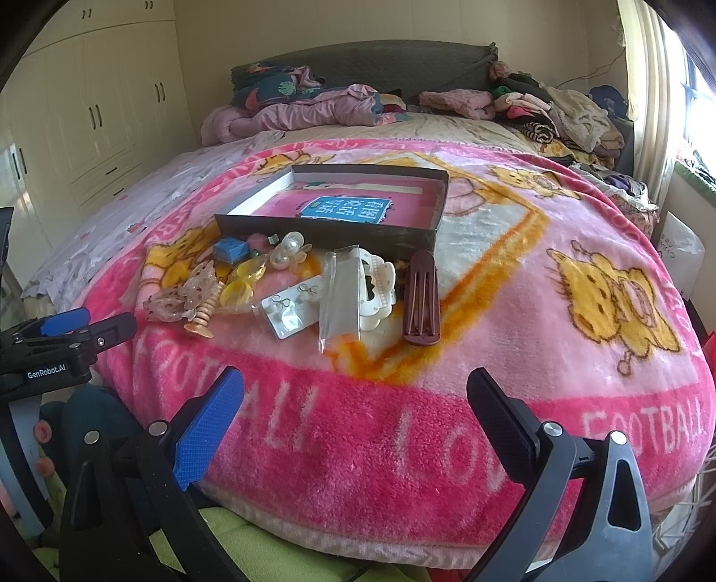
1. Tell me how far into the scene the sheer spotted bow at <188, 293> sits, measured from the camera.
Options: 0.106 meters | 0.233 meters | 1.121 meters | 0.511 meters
0.233 meters
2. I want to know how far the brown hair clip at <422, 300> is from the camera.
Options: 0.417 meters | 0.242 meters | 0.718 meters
0.242 meters
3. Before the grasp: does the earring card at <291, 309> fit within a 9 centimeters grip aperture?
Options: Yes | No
Yes
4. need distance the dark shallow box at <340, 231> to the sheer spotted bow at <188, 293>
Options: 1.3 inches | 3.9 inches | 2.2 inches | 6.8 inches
6.8 inches
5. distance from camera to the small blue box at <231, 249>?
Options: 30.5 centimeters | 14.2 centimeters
30.5 centimeters
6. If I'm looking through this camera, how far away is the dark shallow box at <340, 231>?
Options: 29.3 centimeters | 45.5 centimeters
29.3 centimeters
